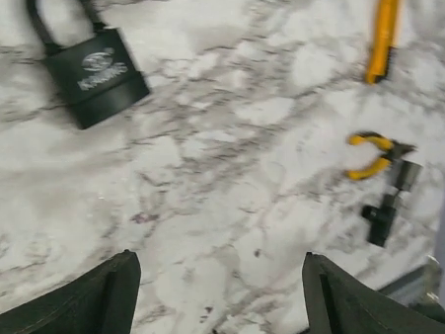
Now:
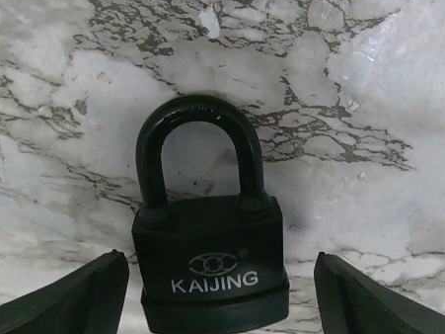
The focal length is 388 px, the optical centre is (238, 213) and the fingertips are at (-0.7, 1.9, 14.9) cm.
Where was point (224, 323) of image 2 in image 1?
[120, 101]
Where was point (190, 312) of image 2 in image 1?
[99, 100]
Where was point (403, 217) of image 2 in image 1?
[181, 30]
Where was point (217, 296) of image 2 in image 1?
[108, 85]
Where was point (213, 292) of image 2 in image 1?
[105, 82]
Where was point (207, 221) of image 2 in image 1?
[82, 41]
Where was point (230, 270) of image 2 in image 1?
[109, 63]
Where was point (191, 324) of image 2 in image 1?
[100, 110]
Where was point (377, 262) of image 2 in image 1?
[183, 64]
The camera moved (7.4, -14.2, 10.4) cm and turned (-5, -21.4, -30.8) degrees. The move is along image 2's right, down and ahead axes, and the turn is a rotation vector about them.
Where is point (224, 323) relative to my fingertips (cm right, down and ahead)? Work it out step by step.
Same point in image 1: (120, 101)
Lens distortion: small
With the camera's turn undone = (120, 101) rotated by (5, 21.4, 30.8) degrees = (344, 59)
Parallax in y = 59 - 323 = -264 px
Pixels from centre = 59 - 213 = -154 px
Depth = (focal length * move down - pixels from centre * move ahead) / parallax = (388 * (-14.2) - (-154) * 10.4) / (-264) = (-5509.6 - (-1601.6)) / (-264) = -3908 / (-264) = 14.8 cm
Right of the camera = (x - centre x) * depth / focal length = (224 - 238) * 14.8 / 388 = -0.5 cm
Down from the camera = (y - centre y) * depth / focal length = (323 - 213) * 14.8 / 388 = 4.2 cm
Offset = (right, down, depth) - fingertips = (-0.5, 4.2, 14.8) - (-0.7, 1.9, 14.9) = (0.2, 2.3, -0.1) cm
Would the fingertips close on that exact spot? maybe
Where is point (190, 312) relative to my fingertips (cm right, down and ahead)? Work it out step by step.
Same point in image 1: (99, 100)
Lens distortion: small
With the camera's turn undone = (99, 100) rotated by (5, 21.4, 30.8) degrees = (326, 50)
Parallax in y = 50 - 312 = -262 px
Pixels from centre = 50 - 213 = -163 px
Depth = (focal length * move down - pixels from centre * move ahead) / parallax = (388 * (-14.2) - (-163) * 10.4) / (-262) = (-5509.6 - (-1695.2)) / (-262) = -3814.4 / (-262) = 14.6 cm
Right of the camera = (x - centre x) * depth / focal length = (190 - 238) * 14.6 / 388 = -1.8 cm
Down from the camera = (y - centre y) * depth / focal length = (312 - 213) * 14.6 / 388 = 3.7 cm
Offset = (right, down, depth) - fingertips = (-1.8, 3.7, 14.6) - (-0.7, 1.9, 14.9) = (-1.1, 1.8, -0.3) cm
Would the fingertips close on that exact spot? yes
